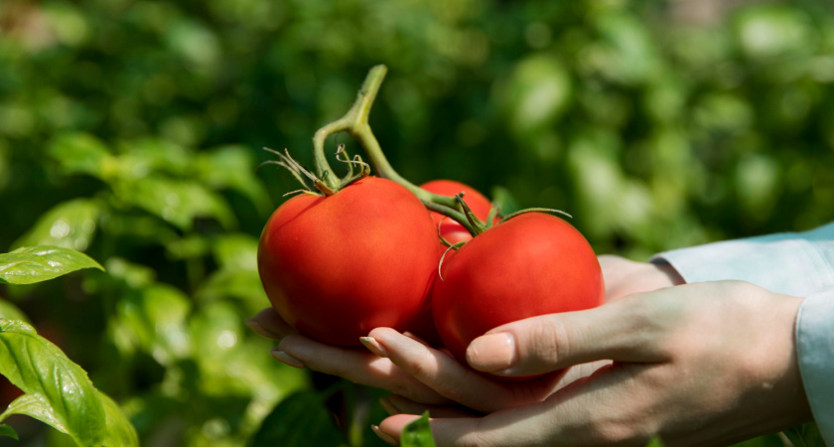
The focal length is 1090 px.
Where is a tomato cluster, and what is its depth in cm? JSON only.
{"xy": [407, 272], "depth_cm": 45.3}
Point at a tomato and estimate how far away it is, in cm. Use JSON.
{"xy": [349, 260], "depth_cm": 44.7}
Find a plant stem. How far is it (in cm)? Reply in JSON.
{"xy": [374, 150], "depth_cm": 49.9}
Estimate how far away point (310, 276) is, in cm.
45.0
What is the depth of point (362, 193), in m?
0.458
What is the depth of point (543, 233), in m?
0.442
